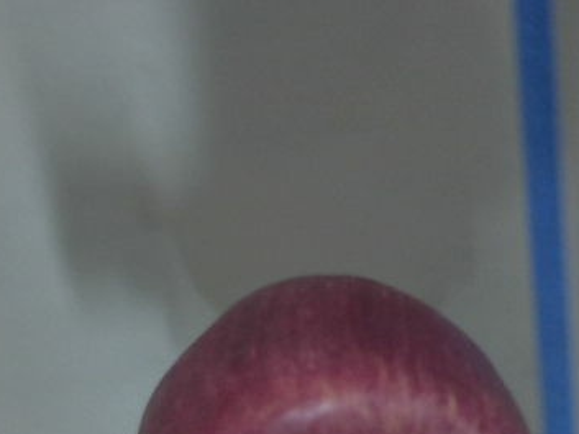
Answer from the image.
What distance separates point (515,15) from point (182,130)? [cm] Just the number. 9.0
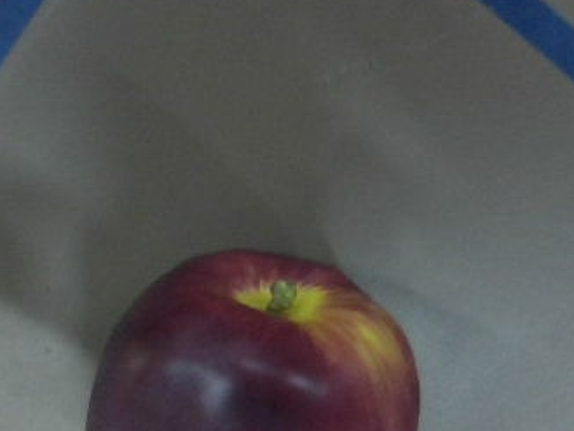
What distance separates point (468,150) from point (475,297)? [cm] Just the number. 4.0
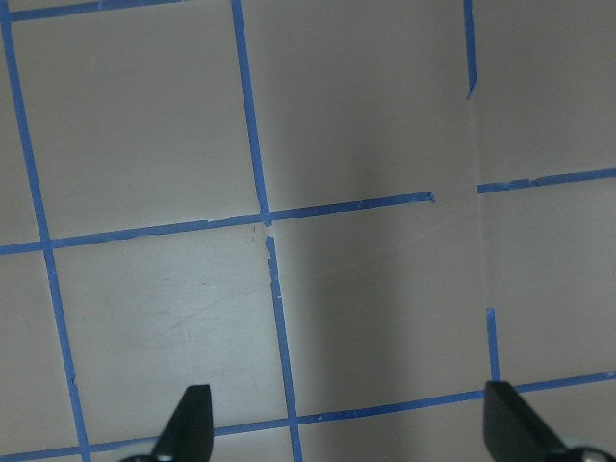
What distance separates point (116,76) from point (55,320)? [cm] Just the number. 27.3
